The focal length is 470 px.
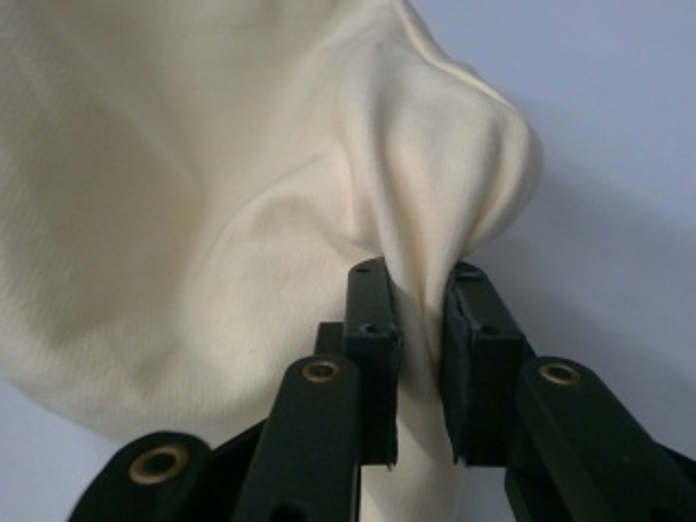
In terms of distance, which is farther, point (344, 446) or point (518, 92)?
point (518, 92)

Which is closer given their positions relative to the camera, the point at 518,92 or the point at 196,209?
the point at 196,209

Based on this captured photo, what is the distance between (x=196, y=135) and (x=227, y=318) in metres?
0.074

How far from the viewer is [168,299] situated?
15.9 centimetres

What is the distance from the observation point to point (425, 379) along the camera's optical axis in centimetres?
8.9

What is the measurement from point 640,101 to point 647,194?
49 millimetres

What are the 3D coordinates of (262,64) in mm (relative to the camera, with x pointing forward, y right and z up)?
(171, -31, 71)

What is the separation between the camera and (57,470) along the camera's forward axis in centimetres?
19.8

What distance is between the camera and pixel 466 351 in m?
0.074

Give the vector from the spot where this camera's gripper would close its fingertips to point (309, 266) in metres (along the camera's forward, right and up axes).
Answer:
(0.013, -0.023, 0.005)

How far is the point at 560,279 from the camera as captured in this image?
0.163 meters

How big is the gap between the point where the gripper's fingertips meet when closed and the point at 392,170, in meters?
0.030

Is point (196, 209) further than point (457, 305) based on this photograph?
Yes

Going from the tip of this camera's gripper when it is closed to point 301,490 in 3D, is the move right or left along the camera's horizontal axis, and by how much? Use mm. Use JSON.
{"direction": "left", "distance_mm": 18}

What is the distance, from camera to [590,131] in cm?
19.0

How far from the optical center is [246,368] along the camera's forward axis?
0.433 feet

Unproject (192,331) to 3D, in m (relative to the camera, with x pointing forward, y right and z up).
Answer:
(0.155, -0.050, -0.023)

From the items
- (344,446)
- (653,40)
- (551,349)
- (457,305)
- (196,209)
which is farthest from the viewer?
(653,40)

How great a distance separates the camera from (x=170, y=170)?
171mm

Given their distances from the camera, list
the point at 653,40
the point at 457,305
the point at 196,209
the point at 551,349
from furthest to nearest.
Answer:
1. the point at 653,40
2. the point at 196,209
3. the point at 551,349
4. the point at 457,305

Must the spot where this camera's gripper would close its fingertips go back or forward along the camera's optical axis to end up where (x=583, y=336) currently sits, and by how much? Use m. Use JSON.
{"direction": "forward", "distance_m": 0.038}

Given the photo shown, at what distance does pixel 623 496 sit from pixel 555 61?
21.9 cm

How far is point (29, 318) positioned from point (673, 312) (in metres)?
0.184

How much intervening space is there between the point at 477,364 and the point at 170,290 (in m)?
0.119

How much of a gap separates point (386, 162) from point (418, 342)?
37 millimetres

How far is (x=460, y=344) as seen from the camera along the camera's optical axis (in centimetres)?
7.8

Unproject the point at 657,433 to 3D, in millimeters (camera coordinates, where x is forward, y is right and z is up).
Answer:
(129, 87, -49)
